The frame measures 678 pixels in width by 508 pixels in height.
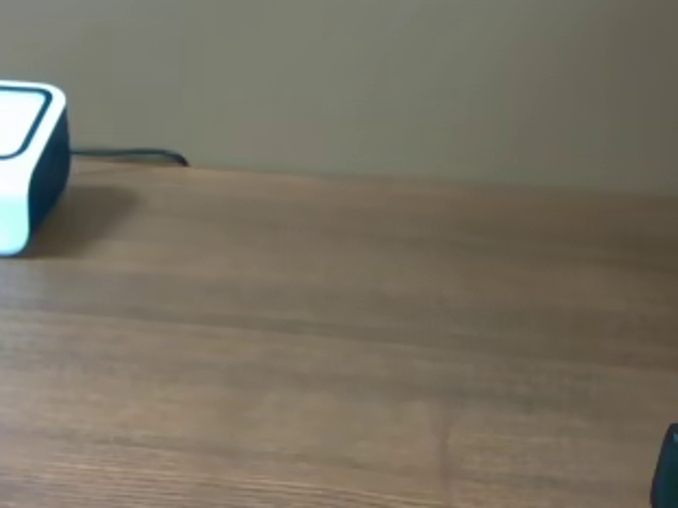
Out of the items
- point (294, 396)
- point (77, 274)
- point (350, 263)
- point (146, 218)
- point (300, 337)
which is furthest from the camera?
point (146, 218)

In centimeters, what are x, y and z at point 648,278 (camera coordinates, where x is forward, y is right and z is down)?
(51.9, 22.4, 1.7)

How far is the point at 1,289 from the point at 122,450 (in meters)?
0.173

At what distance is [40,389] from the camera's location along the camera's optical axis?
14.59 inches

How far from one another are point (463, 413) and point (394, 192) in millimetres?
278

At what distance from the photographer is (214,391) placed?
1.244 ft

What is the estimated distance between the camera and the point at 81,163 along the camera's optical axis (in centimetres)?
62.9

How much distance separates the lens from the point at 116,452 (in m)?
0.338

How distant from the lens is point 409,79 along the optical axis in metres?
0.604

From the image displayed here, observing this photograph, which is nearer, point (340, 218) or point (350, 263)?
point (350, 263)

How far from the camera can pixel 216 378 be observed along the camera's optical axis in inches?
15.27

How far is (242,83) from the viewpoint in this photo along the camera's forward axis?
606mm

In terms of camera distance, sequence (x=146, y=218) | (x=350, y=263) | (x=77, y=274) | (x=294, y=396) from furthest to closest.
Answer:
(x=146, y=218) → (x=350, y=263) → (x=77, y=274) → (x=294, y=396)

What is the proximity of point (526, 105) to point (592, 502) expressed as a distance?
1.236ft

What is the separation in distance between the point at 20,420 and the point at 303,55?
14.65 inches

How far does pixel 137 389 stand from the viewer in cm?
37.6

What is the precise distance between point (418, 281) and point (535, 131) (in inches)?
8.75

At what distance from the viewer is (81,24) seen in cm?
57.8

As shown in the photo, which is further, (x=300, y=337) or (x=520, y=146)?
(x=520, y=146)

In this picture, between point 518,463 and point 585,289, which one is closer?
point 518,463

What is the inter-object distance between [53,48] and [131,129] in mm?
95

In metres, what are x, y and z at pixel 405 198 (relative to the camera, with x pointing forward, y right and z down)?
(0.612, 0.057, -0.049)

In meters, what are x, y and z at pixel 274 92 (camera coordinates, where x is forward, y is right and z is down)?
(0.610, -0.056, -0.143)
